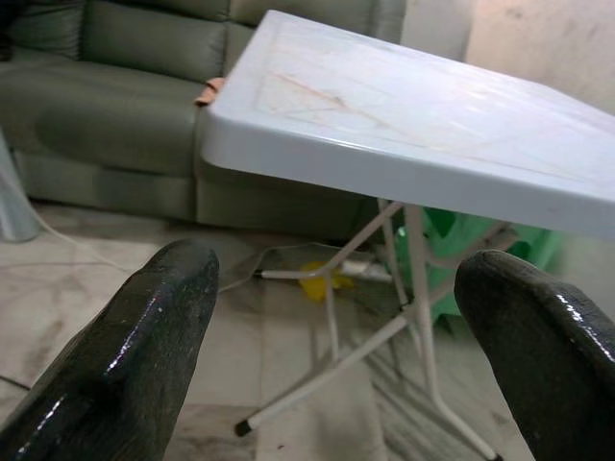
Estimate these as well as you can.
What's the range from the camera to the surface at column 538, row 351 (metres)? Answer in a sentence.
The camera is separated from the surface at column 538, row 351 by 0.071 m.

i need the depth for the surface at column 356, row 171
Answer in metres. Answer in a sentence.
The surface at column 356, row 171 sits 0.306 m from the camera.

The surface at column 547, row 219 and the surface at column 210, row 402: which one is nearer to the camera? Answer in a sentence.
In the comparison between the surface at column 547, row 219 and the surface at column 210, row 402, the closer to the camera is the surface at column 547, row 219.

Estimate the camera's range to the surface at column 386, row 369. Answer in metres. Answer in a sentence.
In camera coordinates, the surface at column 386, row 369 has a depth of 1.017 m.

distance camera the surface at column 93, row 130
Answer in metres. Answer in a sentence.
Measured from the camera, the surface at column 93, row 130 is 1.009 m away.

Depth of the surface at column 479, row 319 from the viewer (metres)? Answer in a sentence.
The surface at column 479, row 319 lies at roughly 0.093 m from the camera.

